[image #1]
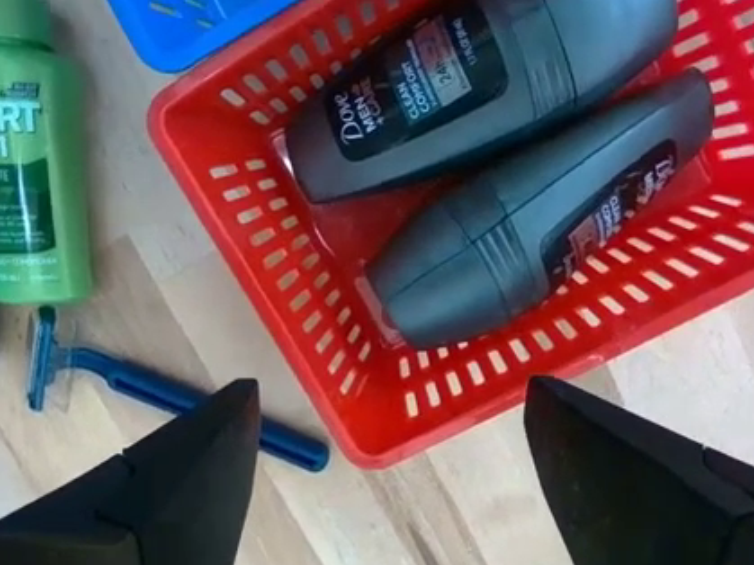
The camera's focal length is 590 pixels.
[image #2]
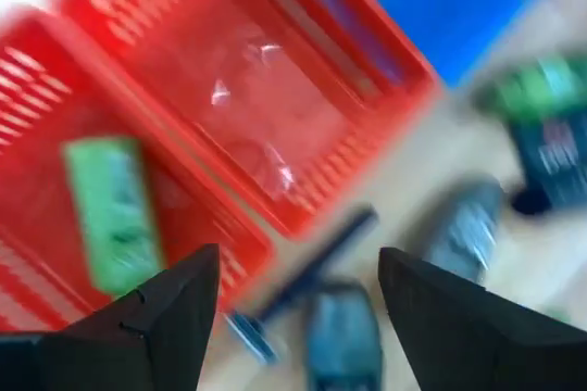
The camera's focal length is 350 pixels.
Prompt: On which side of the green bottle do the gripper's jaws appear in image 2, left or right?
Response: left

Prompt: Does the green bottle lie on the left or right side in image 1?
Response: left

